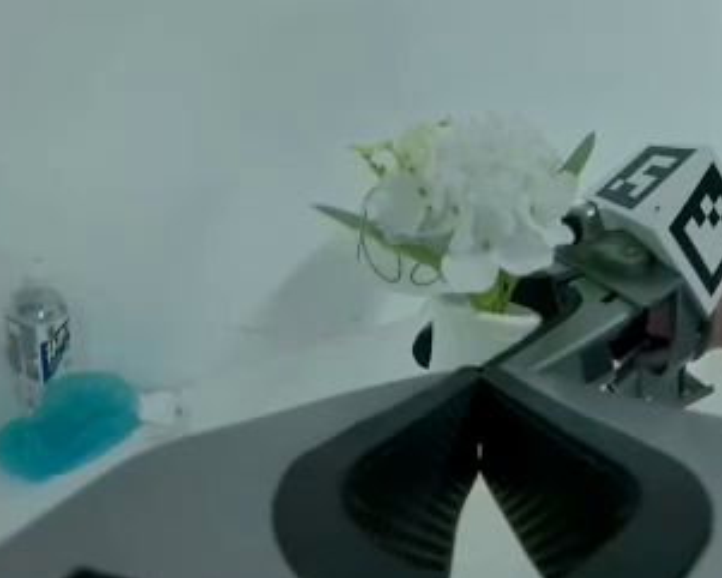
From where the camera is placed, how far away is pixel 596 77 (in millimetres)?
449

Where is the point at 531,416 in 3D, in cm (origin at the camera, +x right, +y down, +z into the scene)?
(4.0, 3.3, 8.4)

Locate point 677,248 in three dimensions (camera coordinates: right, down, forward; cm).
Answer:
(14.8, -1.1, 13.0)

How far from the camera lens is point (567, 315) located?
0.168 metres

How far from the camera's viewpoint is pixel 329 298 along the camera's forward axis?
52.6cm

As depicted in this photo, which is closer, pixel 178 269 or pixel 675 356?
pixel 675 356

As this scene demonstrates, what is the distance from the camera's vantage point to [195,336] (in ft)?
1.751

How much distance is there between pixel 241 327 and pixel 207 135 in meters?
0.261

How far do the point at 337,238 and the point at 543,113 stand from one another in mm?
371

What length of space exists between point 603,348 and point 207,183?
487mm

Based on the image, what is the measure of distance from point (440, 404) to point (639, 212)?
0.145 metres

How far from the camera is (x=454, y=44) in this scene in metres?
0.434

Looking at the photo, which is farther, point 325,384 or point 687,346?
point 325,384

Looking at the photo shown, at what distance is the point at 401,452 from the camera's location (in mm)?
82

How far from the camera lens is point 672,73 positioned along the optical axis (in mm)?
445

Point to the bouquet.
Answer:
(466, 205)

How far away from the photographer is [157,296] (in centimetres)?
51.6

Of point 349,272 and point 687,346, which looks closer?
point 687,346
